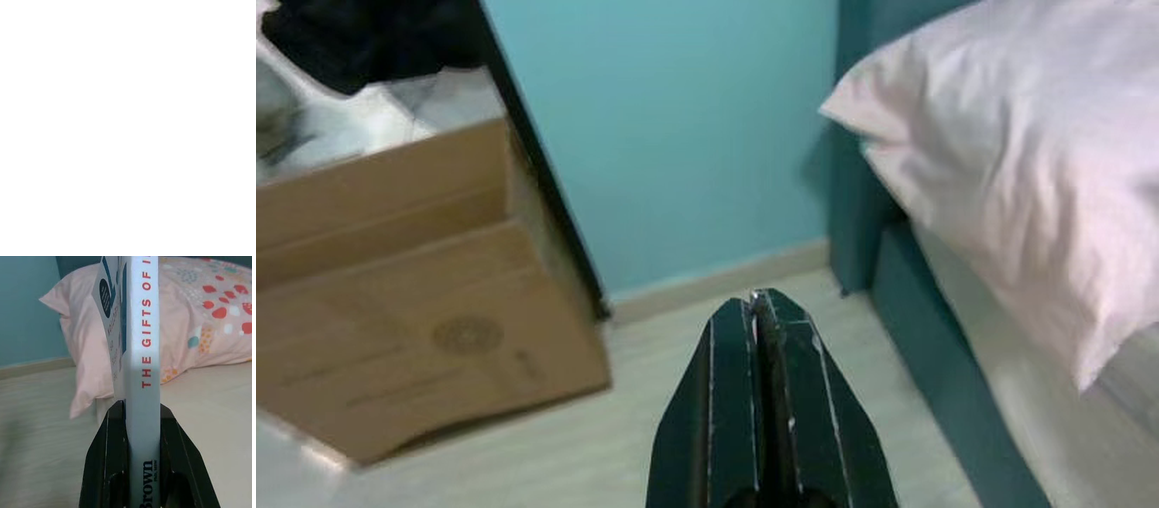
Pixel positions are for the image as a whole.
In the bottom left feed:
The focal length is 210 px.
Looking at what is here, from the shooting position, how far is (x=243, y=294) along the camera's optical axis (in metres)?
0.477

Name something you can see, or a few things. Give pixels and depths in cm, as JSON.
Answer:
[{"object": "white book", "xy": [142, 361], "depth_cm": 7.3}]

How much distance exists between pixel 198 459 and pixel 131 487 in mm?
23

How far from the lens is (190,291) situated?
454 mm

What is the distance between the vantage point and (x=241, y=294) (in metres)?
0.474

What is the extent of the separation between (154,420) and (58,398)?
86.4 centimetres

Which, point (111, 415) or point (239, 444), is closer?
point (111, 415)

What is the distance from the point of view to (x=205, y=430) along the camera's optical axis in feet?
1.279

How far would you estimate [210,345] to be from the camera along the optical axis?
429 millimetres

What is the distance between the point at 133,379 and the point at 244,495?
13.73 inches

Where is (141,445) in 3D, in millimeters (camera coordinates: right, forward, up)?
(5, 70, -21)

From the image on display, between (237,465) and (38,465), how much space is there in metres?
0.685

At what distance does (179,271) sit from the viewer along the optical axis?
0.506 metres

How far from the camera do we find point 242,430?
391 millimetres

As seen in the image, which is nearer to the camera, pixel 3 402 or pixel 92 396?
pixel 92 396

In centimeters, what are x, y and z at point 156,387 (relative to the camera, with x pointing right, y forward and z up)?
(1.0, 7.2, -0.2)

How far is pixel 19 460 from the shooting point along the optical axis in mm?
779

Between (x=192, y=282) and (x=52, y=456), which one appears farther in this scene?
(x=52, y=456)
